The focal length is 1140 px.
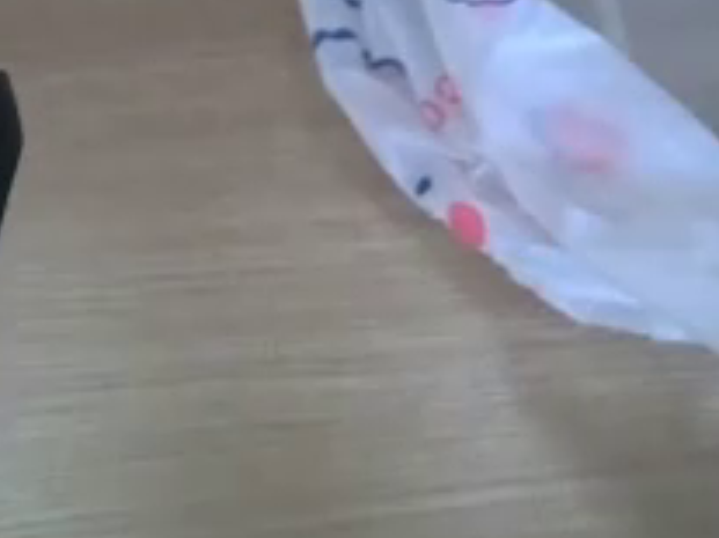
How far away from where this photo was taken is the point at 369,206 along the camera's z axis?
383 millimetres

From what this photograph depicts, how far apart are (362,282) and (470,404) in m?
0.052

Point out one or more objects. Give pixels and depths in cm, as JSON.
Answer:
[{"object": "white plastic shopping bag", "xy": [665, 29], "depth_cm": 41.9}]

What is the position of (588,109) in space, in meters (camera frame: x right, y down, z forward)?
(0.066, -0.045, 0.322)

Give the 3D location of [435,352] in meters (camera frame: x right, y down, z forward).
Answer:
(0.024, 0.026, 0.362)

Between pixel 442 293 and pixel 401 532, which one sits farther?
pixel 442 293

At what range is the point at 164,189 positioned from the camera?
385 mm

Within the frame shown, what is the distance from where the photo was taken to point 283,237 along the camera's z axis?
1.240ft

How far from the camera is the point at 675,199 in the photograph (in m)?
0.305

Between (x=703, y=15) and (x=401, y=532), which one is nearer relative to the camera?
(x=401, y=532)

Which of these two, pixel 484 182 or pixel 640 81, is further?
pixel 484 182

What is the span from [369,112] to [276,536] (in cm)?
13.6

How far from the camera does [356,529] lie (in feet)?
1.109

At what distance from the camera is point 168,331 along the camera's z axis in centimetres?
36.3

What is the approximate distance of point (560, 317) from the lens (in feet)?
1.209

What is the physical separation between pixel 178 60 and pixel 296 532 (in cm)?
17.3

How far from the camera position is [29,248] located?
37.4cm

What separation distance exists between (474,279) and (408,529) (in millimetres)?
83
